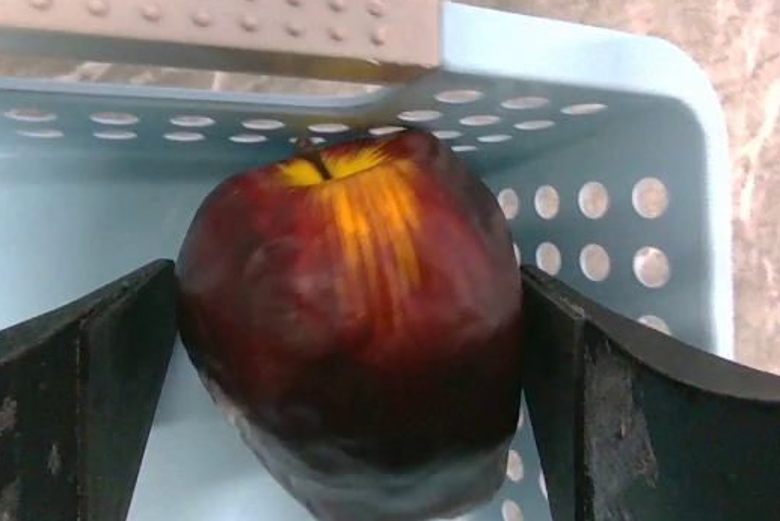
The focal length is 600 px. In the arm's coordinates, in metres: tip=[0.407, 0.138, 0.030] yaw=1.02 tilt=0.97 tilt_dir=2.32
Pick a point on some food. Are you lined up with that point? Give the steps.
Food: at (349, 272)
Going straight down, the gripper lands at: (353, 271)
Error right in the picture ≈ -0.018 m
Error up in the picture ≈ 0.004 m
Picture right, in the arm's axes = (cos(yaw), sin(yaw)) = (cos(1.02), sin(1.02)) = (0.523, 0.852)
Picture up, in the arm's axes = (-sin(yaw), cos(yaw)) = (-0.852, 0.523)
Move = error right × picture right + error up × picture up = -0.018 × (0.523, 0.852) + 0.004 × (-0.852, 0.523) = (-0.013, -0.013) m
Target = tip + move = (0.407, 0.138) + (-0.013, -0.013) = (0.394, 0.125) m
Distance to move = √((-0.013)² + (-0.013)²) = 0.018 m
Lined up (within 0.02 m)? 0.018 < 0.02, so yes
